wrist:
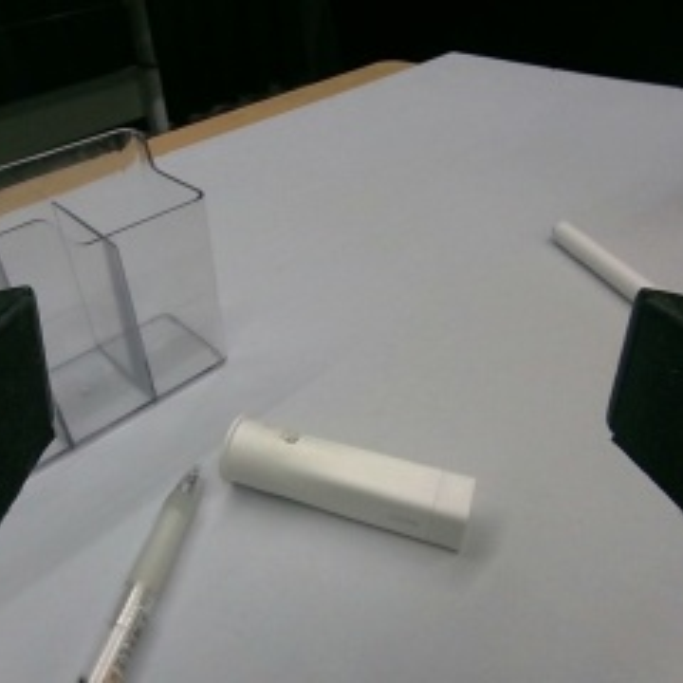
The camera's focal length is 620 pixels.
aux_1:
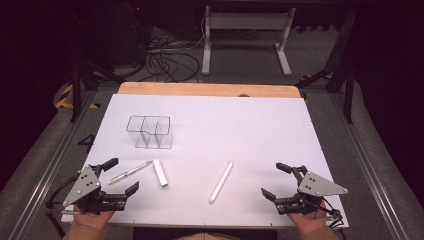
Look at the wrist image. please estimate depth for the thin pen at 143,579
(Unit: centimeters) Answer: 20.7
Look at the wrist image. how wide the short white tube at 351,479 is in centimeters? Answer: 2.4
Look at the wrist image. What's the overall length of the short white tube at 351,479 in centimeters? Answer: 9.0
